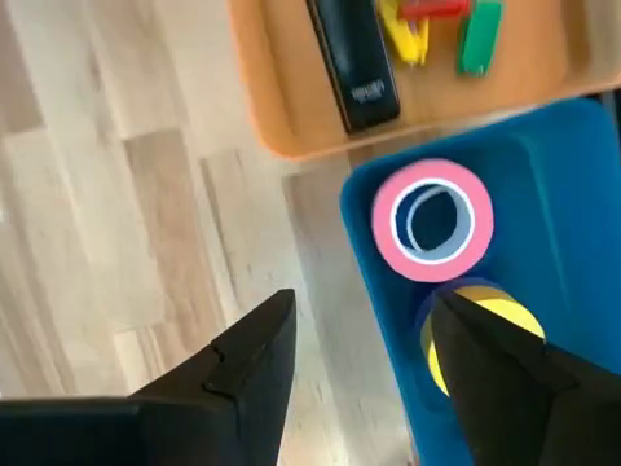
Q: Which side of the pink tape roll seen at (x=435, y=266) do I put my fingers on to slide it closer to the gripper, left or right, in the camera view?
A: Right
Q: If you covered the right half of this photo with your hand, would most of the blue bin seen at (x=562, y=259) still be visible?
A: No
